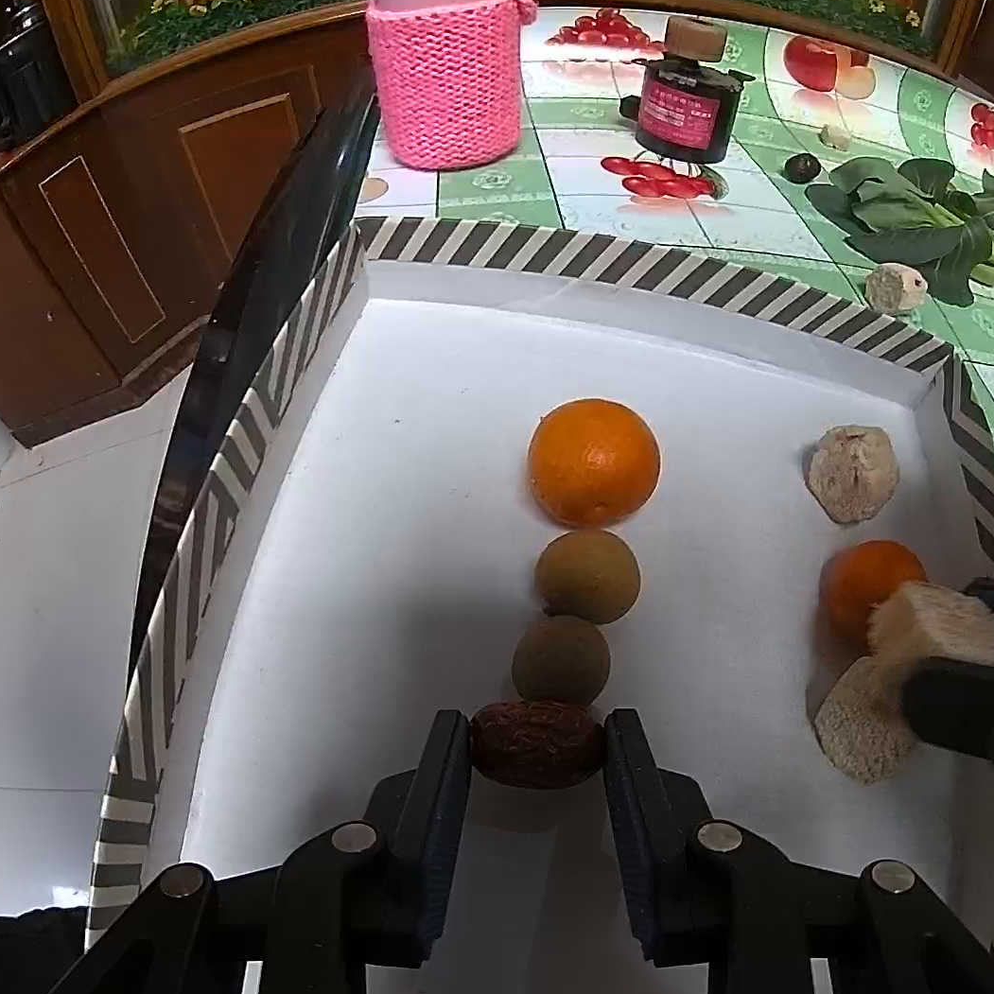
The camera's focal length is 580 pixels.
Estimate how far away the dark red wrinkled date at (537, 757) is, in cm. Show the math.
Real size ≈ 1.8 cm
Edges: (537, 702), (537, 789)
Apparent size = 789 − 702 = 87 px
Distance from the camera = focal length × real size ÷ apparent size = 580 × 1.8 ÷ 87 = 12.0 cm
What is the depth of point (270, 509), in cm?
15.4
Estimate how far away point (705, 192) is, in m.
0.255
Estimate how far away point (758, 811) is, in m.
0.132
